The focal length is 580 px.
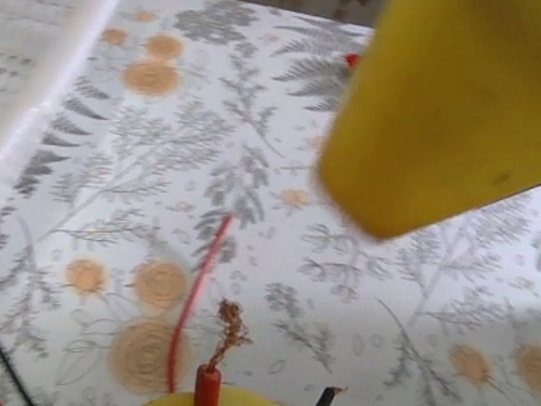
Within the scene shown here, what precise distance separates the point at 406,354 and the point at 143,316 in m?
0.135

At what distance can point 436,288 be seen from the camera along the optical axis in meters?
0.336

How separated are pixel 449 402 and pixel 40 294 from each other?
0.208m

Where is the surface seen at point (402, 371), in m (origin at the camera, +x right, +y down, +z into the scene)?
(0.065, 0.084, 0.296)

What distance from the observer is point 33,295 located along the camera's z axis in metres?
0.275

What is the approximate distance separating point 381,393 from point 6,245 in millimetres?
205

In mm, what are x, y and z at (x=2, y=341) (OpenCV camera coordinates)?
(-125, 65, 256)

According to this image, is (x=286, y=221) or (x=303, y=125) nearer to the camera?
(x=286, y=221)

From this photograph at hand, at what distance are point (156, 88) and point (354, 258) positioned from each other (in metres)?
0.183

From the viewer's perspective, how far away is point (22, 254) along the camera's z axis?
290 millimetres

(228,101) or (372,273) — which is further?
(228,101)

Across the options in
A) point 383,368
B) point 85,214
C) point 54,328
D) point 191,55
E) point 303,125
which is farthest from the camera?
point 191,55

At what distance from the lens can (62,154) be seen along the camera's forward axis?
0.342m

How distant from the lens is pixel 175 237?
319mm

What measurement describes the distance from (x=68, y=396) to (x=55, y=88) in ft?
0.442

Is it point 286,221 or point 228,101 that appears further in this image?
point 228,101

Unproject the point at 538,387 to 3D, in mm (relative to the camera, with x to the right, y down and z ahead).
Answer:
(134, 93, 308)

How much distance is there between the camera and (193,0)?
49.2cm

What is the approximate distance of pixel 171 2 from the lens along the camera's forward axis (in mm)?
483

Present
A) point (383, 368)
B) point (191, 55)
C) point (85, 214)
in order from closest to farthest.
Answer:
point (383, 368) < point (85, 214) < point (191, 55)

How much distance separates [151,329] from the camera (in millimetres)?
278

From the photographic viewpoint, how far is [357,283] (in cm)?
32.7

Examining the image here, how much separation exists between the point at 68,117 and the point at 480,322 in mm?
275
